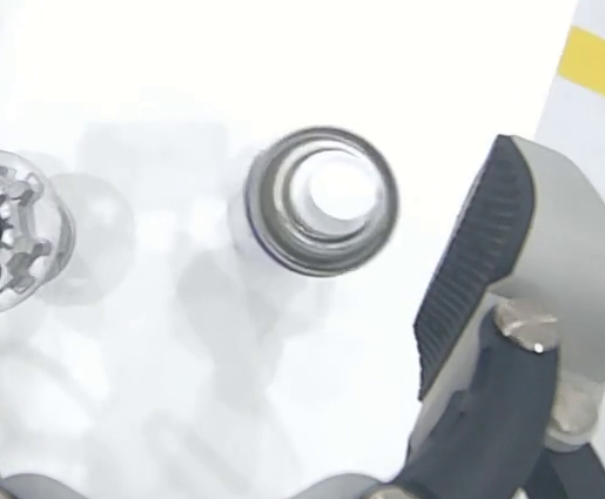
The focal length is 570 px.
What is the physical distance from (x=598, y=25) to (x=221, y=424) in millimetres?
1044

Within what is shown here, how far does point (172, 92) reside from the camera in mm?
247

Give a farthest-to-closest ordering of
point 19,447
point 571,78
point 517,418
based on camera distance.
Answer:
point 571,78, point 19,447, point 517,418

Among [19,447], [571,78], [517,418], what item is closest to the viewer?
[517,418]

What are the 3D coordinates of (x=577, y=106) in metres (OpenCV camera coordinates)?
(0.466, -0.233, 0.999)

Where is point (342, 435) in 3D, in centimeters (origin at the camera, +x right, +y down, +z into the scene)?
(1.4, 7.7, 26.1)

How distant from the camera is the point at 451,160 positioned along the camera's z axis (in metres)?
0.268

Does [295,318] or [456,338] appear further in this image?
[295,318]

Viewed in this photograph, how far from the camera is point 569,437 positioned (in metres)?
0.088

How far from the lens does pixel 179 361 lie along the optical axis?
0.250 meters

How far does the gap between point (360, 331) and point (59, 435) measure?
0.132m

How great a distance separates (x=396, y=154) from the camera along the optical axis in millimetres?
264

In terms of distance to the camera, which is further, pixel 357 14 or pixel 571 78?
pixel 571 78

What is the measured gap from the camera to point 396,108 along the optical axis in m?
0.264

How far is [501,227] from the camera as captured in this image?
93 mm

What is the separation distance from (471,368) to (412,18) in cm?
22.2

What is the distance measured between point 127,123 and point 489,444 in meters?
0.212

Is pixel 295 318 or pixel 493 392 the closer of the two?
pixel 493 392

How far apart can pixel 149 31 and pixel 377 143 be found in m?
0.118

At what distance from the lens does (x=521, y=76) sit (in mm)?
273

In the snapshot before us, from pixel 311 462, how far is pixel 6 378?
0.432 ft

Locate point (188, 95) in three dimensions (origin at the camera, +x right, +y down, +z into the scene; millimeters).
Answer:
(-53, -66, 249)

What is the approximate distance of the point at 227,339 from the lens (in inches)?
9.97
